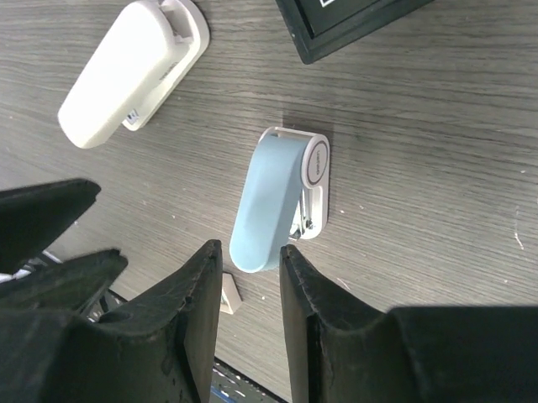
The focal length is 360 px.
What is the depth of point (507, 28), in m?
0.12
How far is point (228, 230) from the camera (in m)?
0.26
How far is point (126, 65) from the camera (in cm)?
17.3
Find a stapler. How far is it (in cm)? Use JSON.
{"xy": [155, 39], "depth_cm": 16.1}
